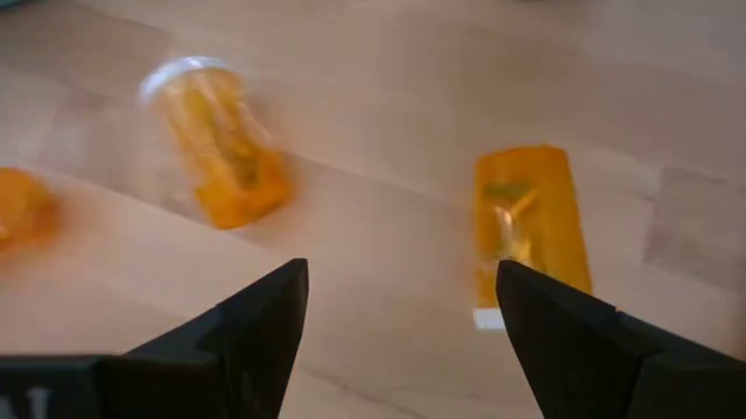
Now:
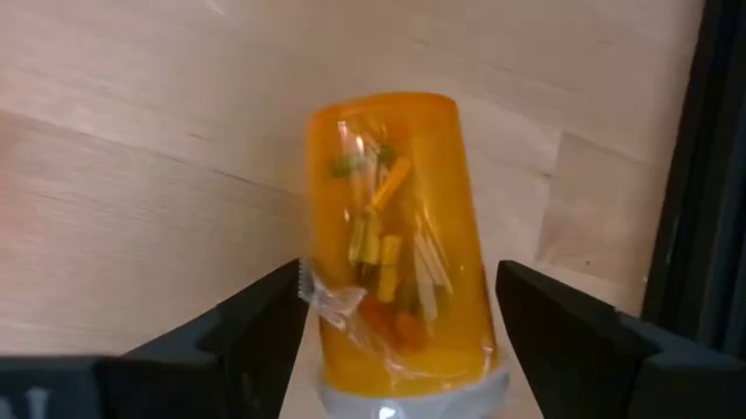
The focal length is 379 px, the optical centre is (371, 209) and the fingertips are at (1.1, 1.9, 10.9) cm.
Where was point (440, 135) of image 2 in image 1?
[553, 173]
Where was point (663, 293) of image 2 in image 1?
out of view
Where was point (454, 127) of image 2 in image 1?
[564, 168]
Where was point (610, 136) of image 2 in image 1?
[716, 169]
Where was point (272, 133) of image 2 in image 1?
[454, 171]
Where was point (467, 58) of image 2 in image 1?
[581, 120]
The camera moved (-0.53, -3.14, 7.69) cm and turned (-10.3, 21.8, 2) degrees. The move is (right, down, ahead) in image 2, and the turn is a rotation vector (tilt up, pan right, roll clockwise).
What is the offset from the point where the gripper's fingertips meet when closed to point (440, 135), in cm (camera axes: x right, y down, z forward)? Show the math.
Same point in image 1: (553, 173)
Lens distortion: small
Without the rotation = (553, 173) rotated by (10.3, -21.8, -2) degrees = (397, 105)
Disparity in x = 397 - 440 = -43 px
Pixels from centre = 397 - 371 = 26 px
Depth = (focal length * move right - pixels from centre * move ahead) / disparity = (379 * (-0.53) - 26 * 7.69) / (-43) = (-200.87 - 199.94) / (-43) = -400.81 / (-43) = 9.3 cm
Right of the camera = (x - centre x) * depth / focal length = (440 - 371) * 9.3 / 379 = 1.7 cm
Down from the camera = (y - centre y) * depth / focal length = (135 - 209) * 9.3 / 379 = -1.8 cm
Offset = (right, down, depth) - fingertips = (1.7, -1.8, 9.3) - (1.1, 1.9, 10.9) = (0.6, -3.7, -1.6) cm
Between the fingers? no
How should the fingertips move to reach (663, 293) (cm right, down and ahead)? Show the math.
Same point in image 1: out of view, so can't triangulate
Depth by eye: about 14.3 cm
Right of the camera: about 11.2 cm
Down from the camera: about 3.2 cm
Offset = (right, down, depth) - fingertips = (11.2, 3.2, 14.3) - (1.1, 1.9, 10.9) = (10.1, 1.3, 3.4) cm
Between the fingers? no
